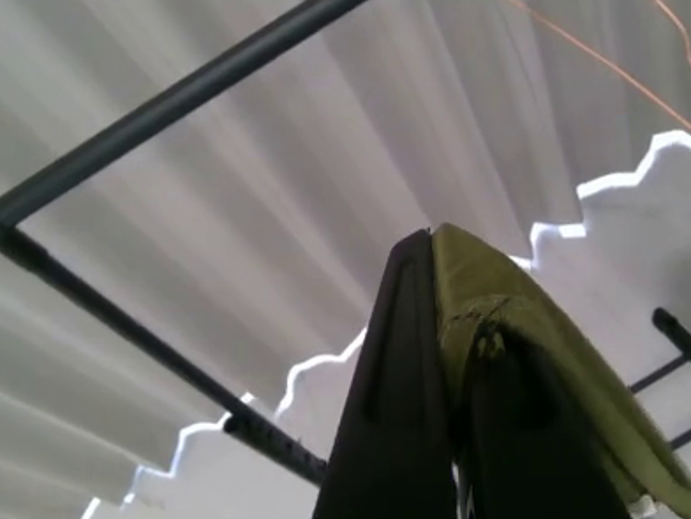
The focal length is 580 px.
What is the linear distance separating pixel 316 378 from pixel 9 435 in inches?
31.14

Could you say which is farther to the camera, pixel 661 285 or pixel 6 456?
pixel 6 456

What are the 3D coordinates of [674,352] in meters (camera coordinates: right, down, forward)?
(0.758, 0.213, 1.235)

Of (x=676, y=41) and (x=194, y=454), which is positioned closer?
(x=676, y=41)

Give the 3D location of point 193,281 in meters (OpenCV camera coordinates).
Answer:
(-0.358, 0.054, 1.389)

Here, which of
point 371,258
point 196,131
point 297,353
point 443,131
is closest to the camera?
point 196,131

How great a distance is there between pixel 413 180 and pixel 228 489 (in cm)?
98.6

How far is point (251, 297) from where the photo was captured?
147.5 cm

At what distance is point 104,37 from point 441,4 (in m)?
0.634

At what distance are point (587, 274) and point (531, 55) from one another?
1.931ft

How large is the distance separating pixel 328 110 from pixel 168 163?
13.63 inches

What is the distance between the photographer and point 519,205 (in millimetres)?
1533

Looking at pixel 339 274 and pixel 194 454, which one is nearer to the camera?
pixel 339 274

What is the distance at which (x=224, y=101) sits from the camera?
44.10 inches

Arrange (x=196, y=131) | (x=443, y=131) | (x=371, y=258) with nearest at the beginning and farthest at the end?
(x=196, y=131)
(x=443, y=131)
(x=371, y=258)

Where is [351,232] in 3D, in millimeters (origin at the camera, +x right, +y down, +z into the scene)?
(23, -68, 1426)

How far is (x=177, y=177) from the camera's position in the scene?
1201 mm

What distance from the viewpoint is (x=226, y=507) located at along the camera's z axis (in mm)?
1553

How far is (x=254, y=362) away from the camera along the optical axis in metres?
1.613

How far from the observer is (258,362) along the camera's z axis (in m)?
1.620

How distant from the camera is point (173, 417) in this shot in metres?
1.658

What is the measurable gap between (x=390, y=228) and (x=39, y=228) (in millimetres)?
781

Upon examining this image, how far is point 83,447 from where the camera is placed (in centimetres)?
158.7
